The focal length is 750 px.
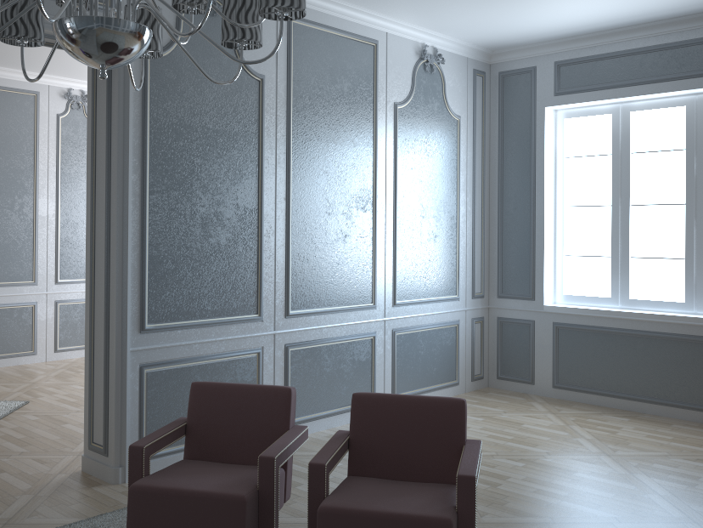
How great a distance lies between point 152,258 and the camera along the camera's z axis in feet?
12.7

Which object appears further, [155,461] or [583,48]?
[583,48]

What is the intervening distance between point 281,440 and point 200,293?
1.41 metres

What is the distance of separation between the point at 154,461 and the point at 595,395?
10.9 feet

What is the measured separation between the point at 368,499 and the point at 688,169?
3.87 m

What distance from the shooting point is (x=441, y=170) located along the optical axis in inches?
225

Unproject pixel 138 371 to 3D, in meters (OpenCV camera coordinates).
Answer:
(-1.08, 0.54, 3.84)

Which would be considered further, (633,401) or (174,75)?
(633,401)

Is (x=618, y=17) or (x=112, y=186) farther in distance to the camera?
(x=618, y=17)

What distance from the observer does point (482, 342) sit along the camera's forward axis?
6189 millimetres

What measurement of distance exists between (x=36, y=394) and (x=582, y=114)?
15.5ft

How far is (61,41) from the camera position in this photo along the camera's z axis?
174 centimetres

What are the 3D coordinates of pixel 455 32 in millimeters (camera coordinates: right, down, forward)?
(769, -1707, 5510)

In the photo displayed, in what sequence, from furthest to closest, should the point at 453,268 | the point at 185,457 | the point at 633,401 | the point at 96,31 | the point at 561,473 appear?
1. the point at 453,268
2. the point at 633,401
3. the point at 561,473
4. the point at 185,457
5. the point at 96,31

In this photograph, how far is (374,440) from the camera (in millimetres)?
2946

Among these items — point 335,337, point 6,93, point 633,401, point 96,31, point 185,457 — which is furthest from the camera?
point 6,93

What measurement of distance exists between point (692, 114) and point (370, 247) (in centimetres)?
245

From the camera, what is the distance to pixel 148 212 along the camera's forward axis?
12.6ft

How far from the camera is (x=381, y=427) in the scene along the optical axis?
116 inches

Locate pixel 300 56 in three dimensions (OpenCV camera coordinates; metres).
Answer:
(-0.32, -1.28, 4.59)

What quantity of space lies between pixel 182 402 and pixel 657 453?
272cm

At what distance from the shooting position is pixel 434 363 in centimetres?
572

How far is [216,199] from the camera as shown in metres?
4.16
